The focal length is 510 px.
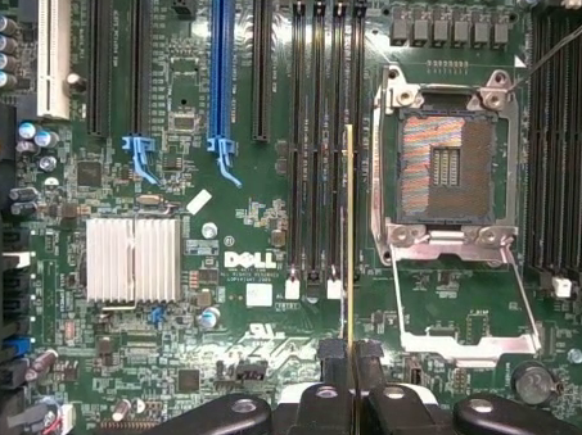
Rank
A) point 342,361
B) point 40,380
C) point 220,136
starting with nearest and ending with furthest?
point 342,361
point 220,136
point 40,380

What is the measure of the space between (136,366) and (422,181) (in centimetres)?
17.7

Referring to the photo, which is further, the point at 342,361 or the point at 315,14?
the point at 315,14

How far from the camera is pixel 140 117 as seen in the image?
0.838 ft

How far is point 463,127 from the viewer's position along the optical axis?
0.256m

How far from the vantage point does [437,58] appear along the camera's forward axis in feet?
0.839

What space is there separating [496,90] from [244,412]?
21.7 cm

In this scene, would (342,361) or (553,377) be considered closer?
(342,361)

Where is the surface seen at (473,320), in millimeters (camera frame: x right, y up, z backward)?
(97, -55, -266)

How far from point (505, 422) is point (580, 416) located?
21.8cm

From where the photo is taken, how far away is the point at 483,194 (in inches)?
10.17

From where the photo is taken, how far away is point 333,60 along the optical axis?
254mm

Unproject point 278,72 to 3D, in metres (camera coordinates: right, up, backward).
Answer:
(-0.006, 0.075, -0.259)

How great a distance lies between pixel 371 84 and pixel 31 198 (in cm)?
18.4

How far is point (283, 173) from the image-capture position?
0.263 m

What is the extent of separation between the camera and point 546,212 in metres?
0.257

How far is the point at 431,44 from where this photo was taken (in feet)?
0.838

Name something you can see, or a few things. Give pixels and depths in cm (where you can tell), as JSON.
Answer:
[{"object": "CPU socket", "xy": [446, 167], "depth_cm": 25.9}, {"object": "gpu", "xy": [350, 234]}, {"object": "heatsink", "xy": [132, 258], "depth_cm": 26.3}]
